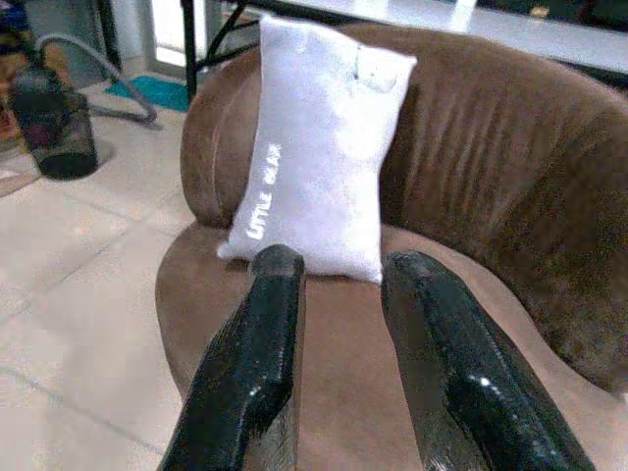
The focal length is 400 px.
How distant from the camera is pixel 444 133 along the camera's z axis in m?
0.748

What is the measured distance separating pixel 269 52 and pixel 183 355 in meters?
0.485

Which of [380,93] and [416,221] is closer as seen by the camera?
[380,93]

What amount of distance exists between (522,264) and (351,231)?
325mm

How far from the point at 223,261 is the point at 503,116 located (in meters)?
0.558

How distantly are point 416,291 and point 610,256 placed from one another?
2.079ft

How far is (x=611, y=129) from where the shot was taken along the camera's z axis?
63.3 centimetres

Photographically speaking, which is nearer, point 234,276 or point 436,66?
point 234,276

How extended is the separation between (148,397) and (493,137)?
0.879 metres

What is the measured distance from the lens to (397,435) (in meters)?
0.471

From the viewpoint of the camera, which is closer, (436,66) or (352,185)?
(352,185)

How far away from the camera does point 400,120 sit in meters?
0.761

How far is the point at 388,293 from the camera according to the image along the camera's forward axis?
0.329ft

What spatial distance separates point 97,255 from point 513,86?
1.138 metres

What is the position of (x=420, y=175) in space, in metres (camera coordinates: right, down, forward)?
(0.204, -0.111, 0.772)

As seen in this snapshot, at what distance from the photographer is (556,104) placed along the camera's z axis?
0.685m

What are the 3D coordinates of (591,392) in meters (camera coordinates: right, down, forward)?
(0.401, 0.233, 0.581)

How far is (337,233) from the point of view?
602mm

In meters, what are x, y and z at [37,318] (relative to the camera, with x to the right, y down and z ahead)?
(-0.679, 0.209, 0.971)

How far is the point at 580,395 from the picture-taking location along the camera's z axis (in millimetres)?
570

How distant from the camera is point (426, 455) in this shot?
76 millimetres
